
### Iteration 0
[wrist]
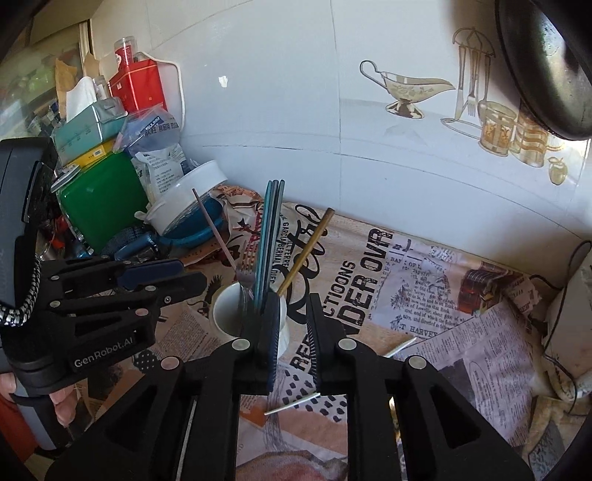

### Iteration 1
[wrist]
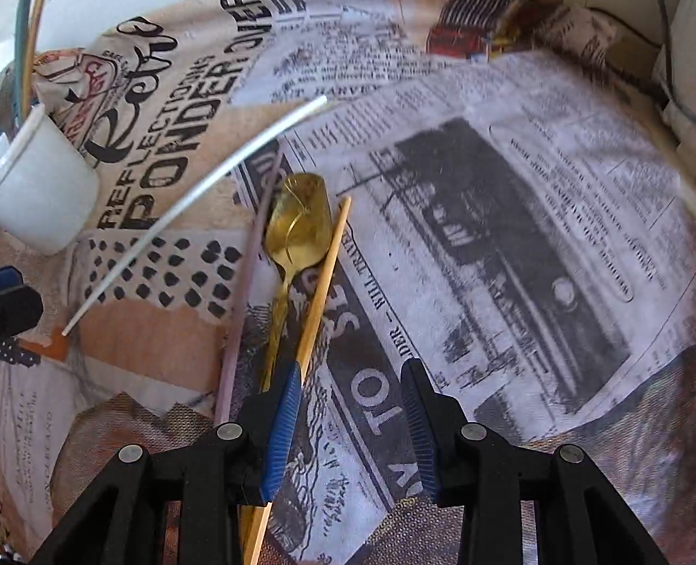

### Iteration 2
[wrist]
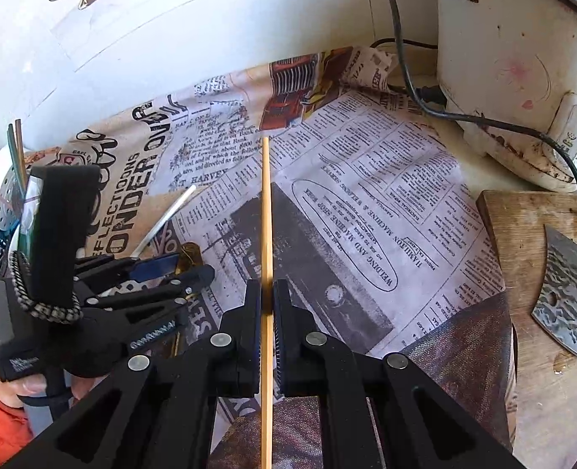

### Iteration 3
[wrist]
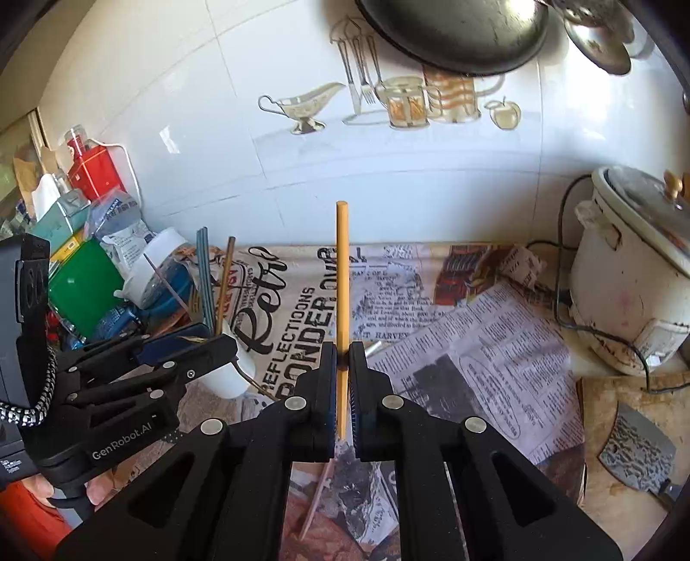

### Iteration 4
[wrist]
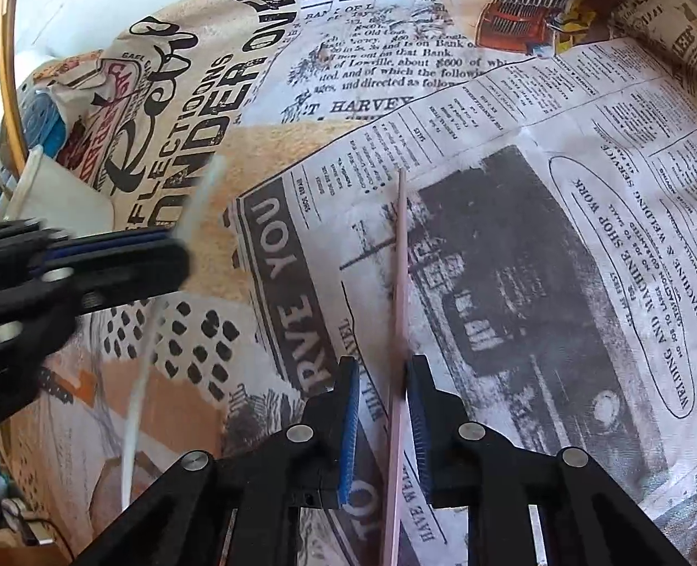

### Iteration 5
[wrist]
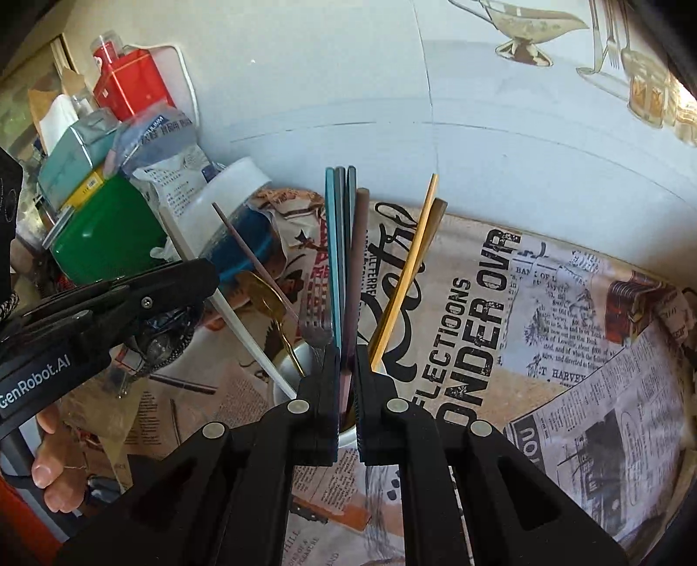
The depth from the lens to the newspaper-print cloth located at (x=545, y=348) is 228 millimeters.
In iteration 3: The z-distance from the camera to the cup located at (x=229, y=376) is 313 millimeters.
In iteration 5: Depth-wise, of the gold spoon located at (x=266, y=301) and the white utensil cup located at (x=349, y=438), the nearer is the white utensil cup.
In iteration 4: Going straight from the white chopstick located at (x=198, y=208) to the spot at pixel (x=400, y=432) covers 162 millimeters.
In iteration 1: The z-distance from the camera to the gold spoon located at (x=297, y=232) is 146 millimeters.
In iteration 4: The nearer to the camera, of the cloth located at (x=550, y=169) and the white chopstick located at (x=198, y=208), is the cloth.
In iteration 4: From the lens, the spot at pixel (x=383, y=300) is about 133 millimeters away.
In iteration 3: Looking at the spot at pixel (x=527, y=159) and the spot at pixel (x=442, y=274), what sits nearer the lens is the spot at pixel (x=527, y=159).
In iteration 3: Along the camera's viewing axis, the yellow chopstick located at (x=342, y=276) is 126 millimeters out.
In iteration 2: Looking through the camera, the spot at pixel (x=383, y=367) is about 67 millimeters away.
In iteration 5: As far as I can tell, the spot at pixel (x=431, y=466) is 52 millimeters from the camera.
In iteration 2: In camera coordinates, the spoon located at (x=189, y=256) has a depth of 222 millimeters.
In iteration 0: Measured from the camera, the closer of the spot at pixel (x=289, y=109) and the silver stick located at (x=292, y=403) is the silver stick located at (x=292, y=403).
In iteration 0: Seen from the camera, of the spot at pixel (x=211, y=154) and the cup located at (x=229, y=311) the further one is the spot at pixel (x=211, y=154).
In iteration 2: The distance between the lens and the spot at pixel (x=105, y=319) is 106 millimeters.
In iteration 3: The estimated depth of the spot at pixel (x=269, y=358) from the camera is 379 millimeters.
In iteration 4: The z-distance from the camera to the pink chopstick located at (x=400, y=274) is 134 millimeters.
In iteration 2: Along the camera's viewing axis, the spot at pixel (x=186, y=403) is 50 millimeters out.
